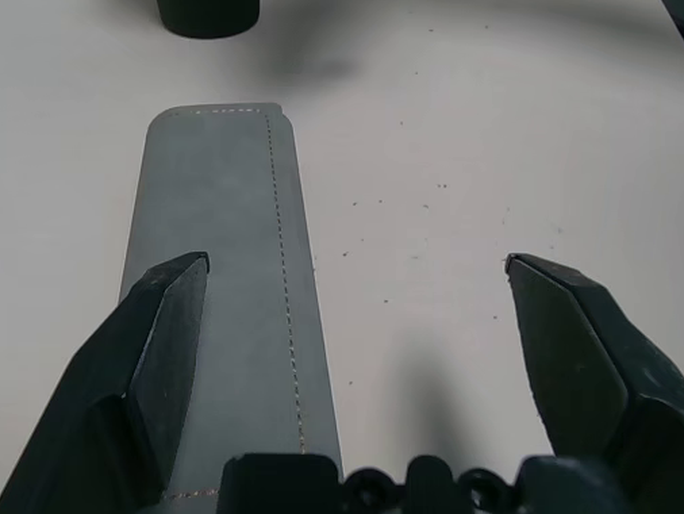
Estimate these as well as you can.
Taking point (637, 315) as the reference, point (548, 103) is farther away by 89 mm.
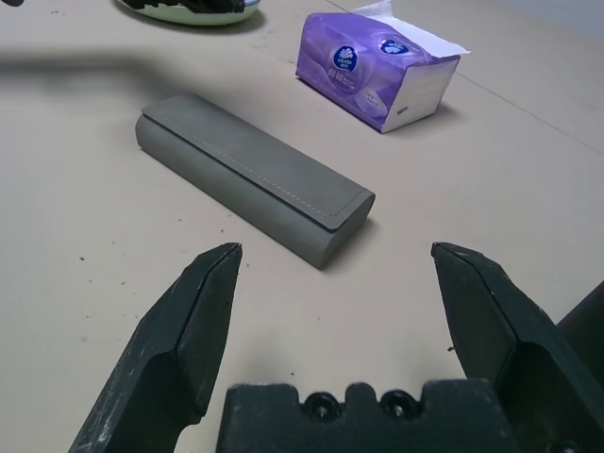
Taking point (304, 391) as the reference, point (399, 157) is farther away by 154 mm.
